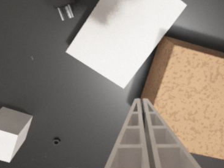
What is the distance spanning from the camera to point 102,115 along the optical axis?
1.007 feet

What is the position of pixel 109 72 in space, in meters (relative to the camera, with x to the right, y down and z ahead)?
(-0.003, -0.016, 0.251)

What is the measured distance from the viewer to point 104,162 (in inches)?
13.46

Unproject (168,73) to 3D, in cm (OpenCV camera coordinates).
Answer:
(6.2, -1.2, 20.7)

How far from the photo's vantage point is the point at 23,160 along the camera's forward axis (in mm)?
343

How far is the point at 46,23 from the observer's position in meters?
0.253

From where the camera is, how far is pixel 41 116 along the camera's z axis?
310 mm

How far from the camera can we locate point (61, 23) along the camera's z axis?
0.252 metres

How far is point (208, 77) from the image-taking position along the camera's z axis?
8.14 inches

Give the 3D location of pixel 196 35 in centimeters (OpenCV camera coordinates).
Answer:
(11.8, -6.7, 25.2)

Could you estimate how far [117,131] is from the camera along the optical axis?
31.8 cm

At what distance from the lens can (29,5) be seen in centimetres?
24.4
